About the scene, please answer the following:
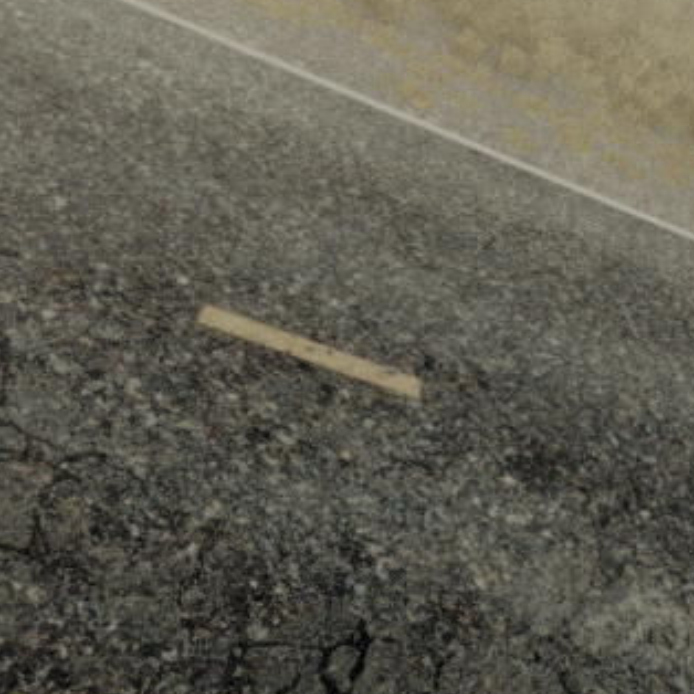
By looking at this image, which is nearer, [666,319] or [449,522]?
[449,522]

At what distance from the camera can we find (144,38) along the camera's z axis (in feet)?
21.8

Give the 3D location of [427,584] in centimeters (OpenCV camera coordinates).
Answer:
(45, 133, 380)

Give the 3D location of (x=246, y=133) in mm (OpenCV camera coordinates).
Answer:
(-821, -1723, 6131)

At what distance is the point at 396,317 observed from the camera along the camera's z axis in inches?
203

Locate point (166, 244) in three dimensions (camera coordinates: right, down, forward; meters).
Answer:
(-1.20, -0.66, 4.91)

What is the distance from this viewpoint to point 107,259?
4.65 m

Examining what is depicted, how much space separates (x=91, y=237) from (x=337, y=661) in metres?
3.08

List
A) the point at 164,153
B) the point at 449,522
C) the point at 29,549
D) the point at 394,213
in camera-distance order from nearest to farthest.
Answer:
the point at 29,549 < the point at 449,522 < the point at 164,153 < the point at 394,213

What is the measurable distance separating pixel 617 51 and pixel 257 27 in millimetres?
5629

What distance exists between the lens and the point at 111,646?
314 centimetres

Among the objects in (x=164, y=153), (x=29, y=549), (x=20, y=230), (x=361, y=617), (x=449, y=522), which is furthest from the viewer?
(x=164, y=153)

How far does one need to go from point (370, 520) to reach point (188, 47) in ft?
16.1

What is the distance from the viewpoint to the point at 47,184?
194 inches

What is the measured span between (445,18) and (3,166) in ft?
21.9

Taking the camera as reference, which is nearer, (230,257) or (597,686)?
(597,686)

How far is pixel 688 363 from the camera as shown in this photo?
595 centimetres

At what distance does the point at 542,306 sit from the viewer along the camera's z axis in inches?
229

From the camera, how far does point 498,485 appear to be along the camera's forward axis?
4.41 meters

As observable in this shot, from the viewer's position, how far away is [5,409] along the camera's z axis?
3.74 metres

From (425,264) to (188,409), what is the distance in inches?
96.1

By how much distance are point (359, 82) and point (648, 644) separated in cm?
613
